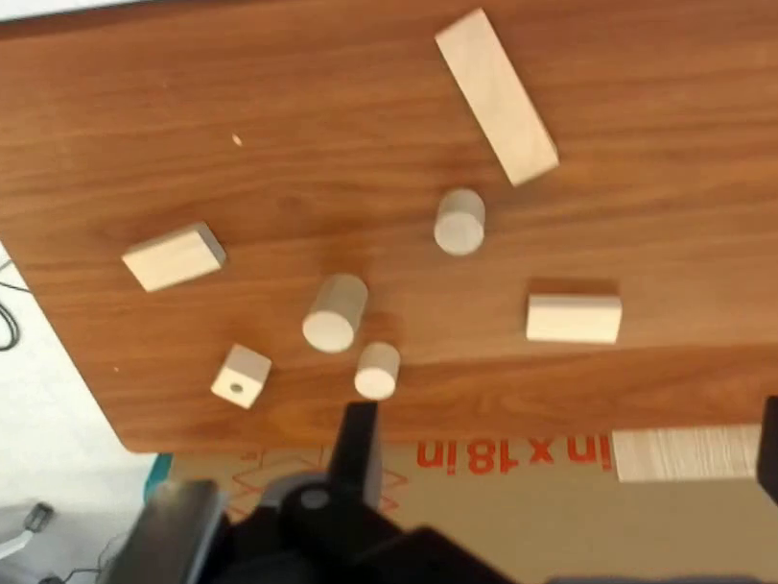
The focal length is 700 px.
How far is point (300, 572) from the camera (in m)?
0.11
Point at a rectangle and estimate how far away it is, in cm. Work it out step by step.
Position in the image: (469, 45)
Endpoints: (472, 111), (521, 85)
Size in the image = √((521 − 472)² + (111 − 85)²) = 55 px
True size ≈ 2.9 cm
Depth = focal length × true size ÷ size in the image = 700 × 2.9 ÷ 55 = 36.9 cm
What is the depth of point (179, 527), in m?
0.10
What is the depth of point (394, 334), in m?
0.51
